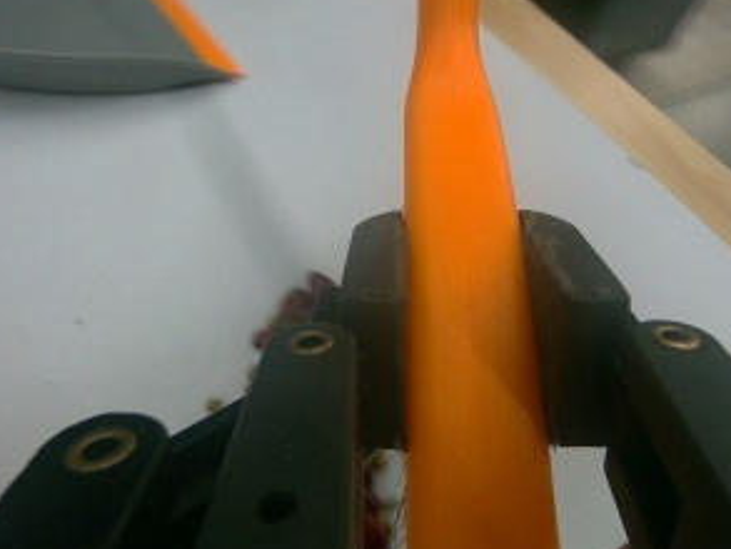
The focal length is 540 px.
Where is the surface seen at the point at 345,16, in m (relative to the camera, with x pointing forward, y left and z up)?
(0.334, 0.012, 0.159)

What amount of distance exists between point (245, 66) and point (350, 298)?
0.802ft

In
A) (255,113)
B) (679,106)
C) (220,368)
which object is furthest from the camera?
(679,106)

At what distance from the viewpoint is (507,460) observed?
0.077 meters

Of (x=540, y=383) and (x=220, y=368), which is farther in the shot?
(x=220, y=368)

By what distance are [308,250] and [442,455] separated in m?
0.154

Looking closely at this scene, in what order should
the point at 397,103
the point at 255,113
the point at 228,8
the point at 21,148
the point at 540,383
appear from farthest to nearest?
the point at 228,8 → the point at 397,103 → the point at 255,113 → the point at 21,148 → the point at 540,383

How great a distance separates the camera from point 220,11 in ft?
1.024

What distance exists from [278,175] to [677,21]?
1.921m

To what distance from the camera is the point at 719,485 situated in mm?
48

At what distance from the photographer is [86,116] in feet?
0.814

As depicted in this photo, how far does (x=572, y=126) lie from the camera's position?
0.312m

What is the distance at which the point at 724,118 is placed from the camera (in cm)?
166.5

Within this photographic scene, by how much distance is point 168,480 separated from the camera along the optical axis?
2.54 inches

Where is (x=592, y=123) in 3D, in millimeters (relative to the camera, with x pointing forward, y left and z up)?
(317, -139, 92)

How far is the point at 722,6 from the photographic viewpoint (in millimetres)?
2219

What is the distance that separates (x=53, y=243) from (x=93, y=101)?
0.081 metres

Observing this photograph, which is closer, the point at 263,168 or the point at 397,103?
the point at 263,168

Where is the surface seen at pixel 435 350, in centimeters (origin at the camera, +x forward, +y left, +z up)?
(8.5, -1.1, -1.2)

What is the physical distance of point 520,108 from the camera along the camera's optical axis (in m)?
0.311

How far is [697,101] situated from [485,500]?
80.45 inches

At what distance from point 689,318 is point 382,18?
9.91 inches

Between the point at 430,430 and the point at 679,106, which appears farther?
the point at 679,106
